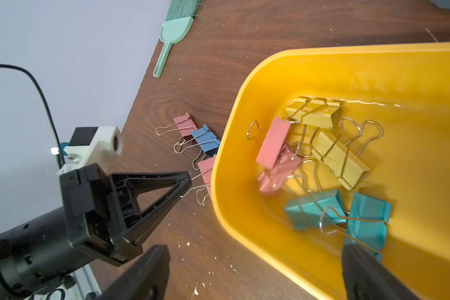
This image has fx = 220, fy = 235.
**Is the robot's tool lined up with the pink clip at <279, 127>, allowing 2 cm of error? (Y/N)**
N.

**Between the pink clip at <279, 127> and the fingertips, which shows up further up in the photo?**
The pink clip at <279, 127>.

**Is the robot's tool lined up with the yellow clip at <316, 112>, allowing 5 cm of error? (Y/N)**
N.

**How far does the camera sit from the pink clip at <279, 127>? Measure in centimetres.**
24.0 cm.

